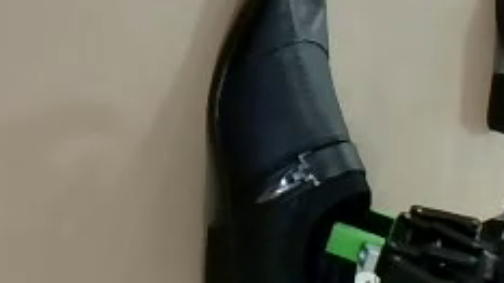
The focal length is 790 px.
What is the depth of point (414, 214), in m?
0.581
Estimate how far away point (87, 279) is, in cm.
48.2
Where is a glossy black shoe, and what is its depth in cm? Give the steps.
Location: (286, 165)
Edges: (210, 144), (352, 146)
Apparent span = √((352 − 210)² + (146 − 144)²) = 142 px
Real span ≈ 9.8 cm
Distance from the camera = focal length × real span ÷ apparent span = 790 × 9.8 ÷ 142 = 54.5 cm
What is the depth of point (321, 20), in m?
0.554
